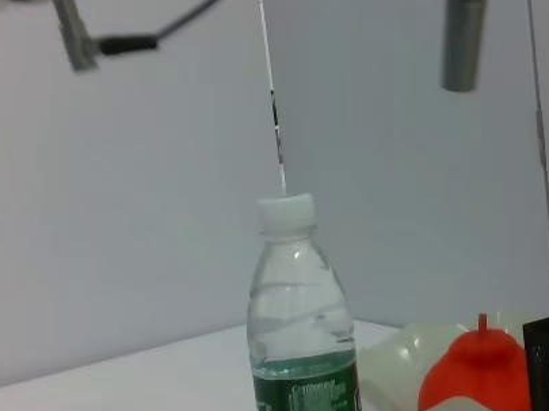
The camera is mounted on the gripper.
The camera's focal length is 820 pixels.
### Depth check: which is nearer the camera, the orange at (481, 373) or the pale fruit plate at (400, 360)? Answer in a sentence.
When the orange at (481, 373) and the pale fruit plate at (400, 360) are compared by distance to the camera, the closer is the orange.

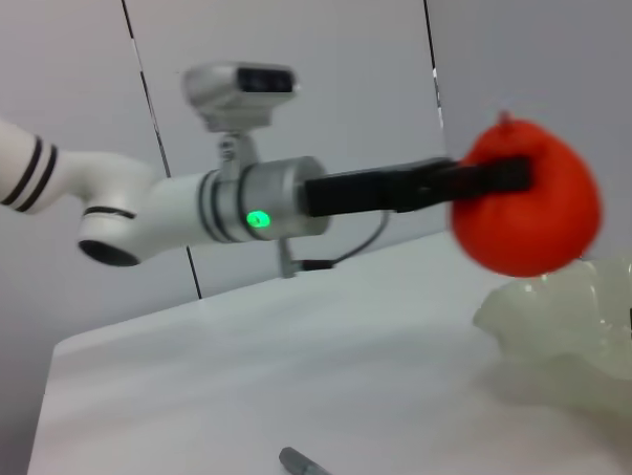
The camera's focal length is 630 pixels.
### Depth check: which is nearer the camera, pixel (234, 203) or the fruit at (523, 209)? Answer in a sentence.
When pixel (234, 203) and the fruit at (523, 209) are compared by distance to the camera, the closer is the fruit at (523, 209).

